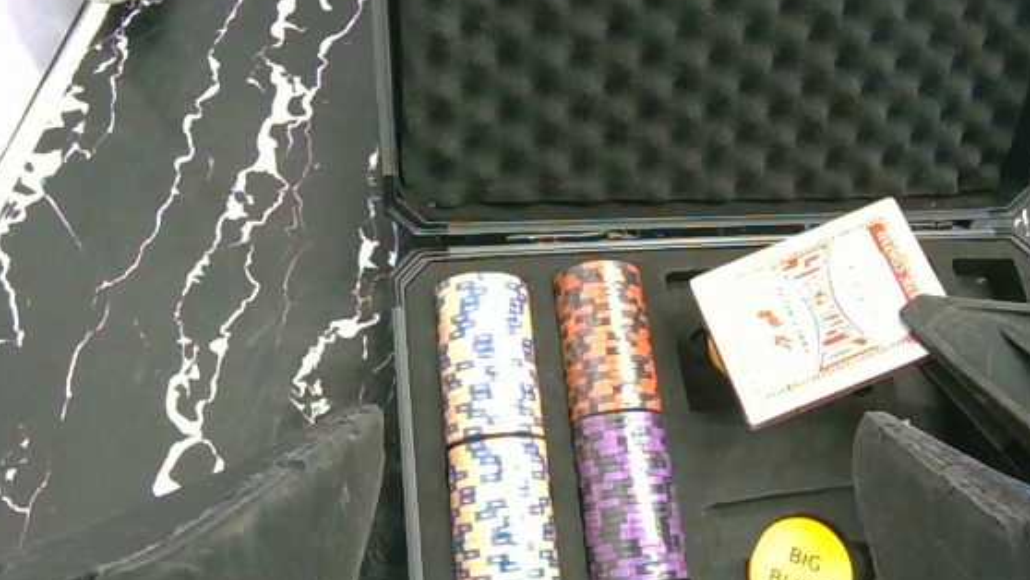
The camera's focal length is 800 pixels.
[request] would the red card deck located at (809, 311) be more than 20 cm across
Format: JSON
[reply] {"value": false}
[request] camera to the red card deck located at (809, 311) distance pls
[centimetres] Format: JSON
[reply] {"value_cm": 32.2}
